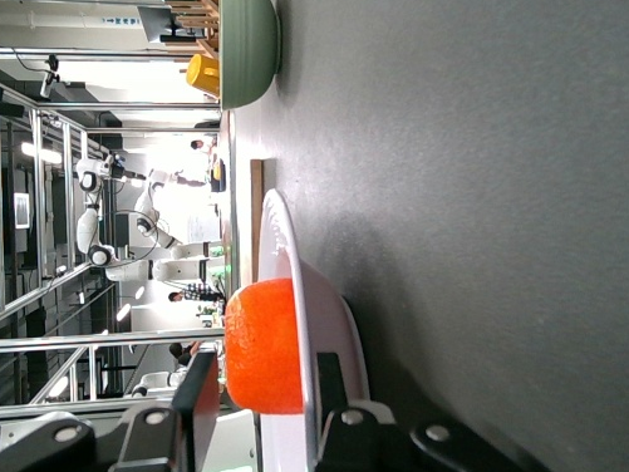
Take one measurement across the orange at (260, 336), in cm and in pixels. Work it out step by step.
Actual size: about 5.5 cm
Edge pixels: (256, 284), (266, 412)
Size in the image = sqrt((266 - 256)^2 + (412 - 284)^2) = 128 px
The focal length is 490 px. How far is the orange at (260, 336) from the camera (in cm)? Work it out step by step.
Depth = focal length * actual size / size in the image = 490 * 5.5 / 128 = 21.1 cm
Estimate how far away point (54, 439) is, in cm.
10.7
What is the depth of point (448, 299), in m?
0.139
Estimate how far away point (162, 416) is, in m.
0.119
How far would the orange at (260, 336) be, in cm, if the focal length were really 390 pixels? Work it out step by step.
Depth = focal length * actual size / size in the image = 390 * 5.5 / 128 = 16.8 cm
